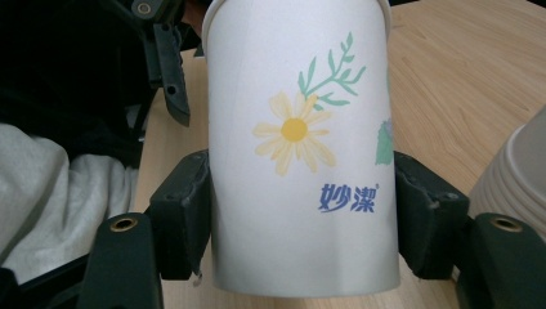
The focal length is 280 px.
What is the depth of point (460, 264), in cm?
6.8
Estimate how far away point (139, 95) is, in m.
0.389
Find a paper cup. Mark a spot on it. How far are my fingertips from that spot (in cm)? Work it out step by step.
Where the fingertips would meet: at (294, 170), depth: about 11.2 cm
Paper cup: at (305, 243), depth: about 7.1 cm
Forward = object depth - fingertip depth = 7.1 - 11.2 = -4.1 cm
Right of the fingertips: about 0.0 cm
Down from the fingertips: about 1.6 cm
Straight-line distance = sqrt(forward^2 + right^2 + down^2) = sqrt((-4.1)^2 + 0.0^2 + 1.6^2) = 4.4 cm
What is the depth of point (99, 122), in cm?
33.9
